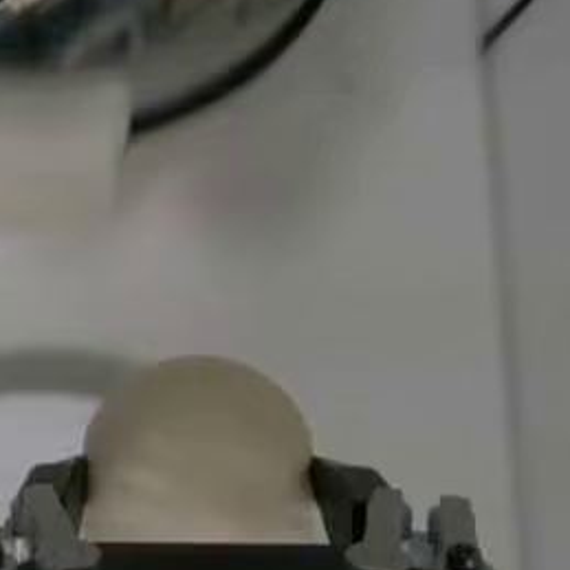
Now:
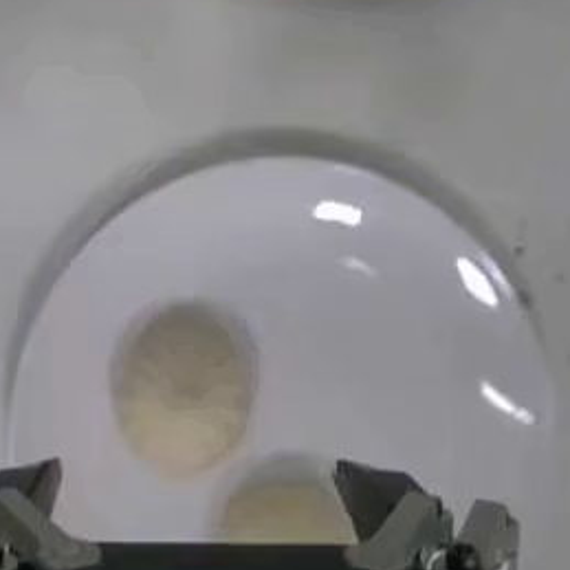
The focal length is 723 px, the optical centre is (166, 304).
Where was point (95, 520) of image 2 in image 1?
out of view
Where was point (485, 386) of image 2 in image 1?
out of view
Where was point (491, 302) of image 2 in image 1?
hidden
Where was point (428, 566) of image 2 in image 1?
on the gripper
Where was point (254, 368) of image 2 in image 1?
out of view
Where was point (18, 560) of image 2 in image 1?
on the gripper
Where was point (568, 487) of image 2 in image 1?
out of view
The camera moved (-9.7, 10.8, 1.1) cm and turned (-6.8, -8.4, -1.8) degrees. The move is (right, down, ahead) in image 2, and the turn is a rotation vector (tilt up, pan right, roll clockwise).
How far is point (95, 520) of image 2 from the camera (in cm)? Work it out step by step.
Same point in image 1: out of view, so can't triangulate
Depth by eye ≈ 41.6 cm
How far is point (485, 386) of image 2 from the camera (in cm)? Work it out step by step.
Same point in image 1: out of view, so can't triangulate
Depth by eye ≈ 42.1 cm
